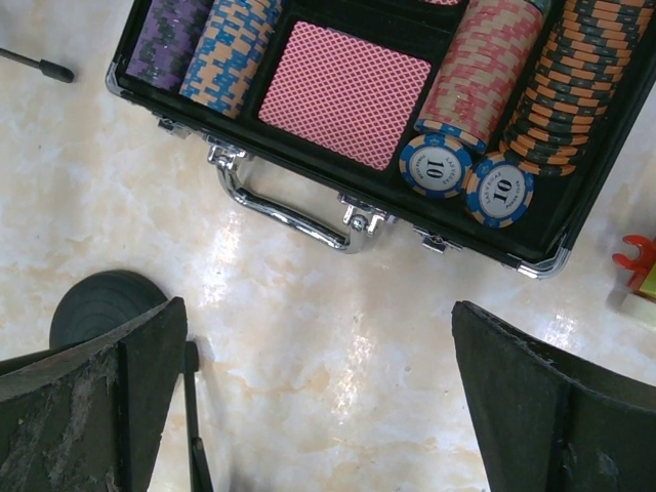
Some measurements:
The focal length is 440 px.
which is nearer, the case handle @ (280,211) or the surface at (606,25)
The surface at (606,25).

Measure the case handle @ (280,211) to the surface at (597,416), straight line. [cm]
~23.2 centimetres.

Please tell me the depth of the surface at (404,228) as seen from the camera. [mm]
~271 millimetres.

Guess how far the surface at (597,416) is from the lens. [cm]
~7.0 centimetres.

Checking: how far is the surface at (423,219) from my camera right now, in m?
~0.231 metres.

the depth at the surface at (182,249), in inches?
~12.5 inches.

